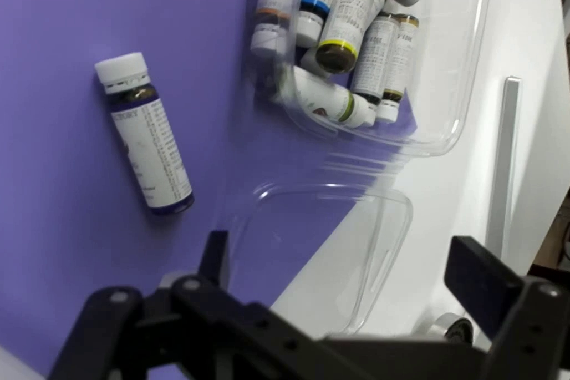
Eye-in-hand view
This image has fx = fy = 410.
I'm trying to figure out which is smaller in real life, the lid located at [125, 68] or the bottle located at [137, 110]. Which is it? Answer: the lid
How must the bottle located at [137, 110] translate in the camera frame (left/right, up/down, forward/back) to arrive where the lid located at [125, 68] is? No need to be exact. Answer: left 0 cm; up 2 cm; back 0 cm
